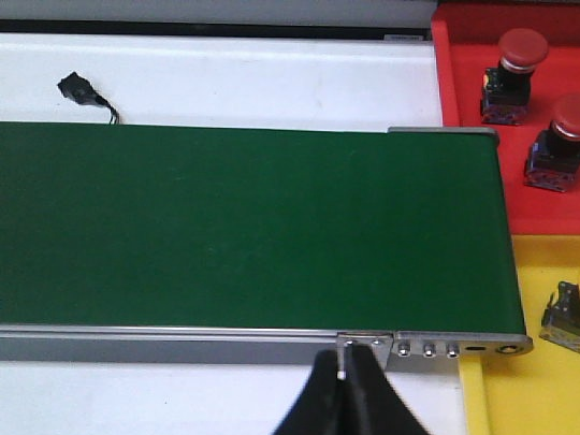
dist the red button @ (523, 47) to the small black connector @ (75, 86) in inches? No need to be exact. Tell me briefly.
The straight-line distance between the red button @ (523, 47) and the small black connector @ (75, 86) is 15 in.

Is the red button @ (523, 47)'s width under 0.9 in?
Nope

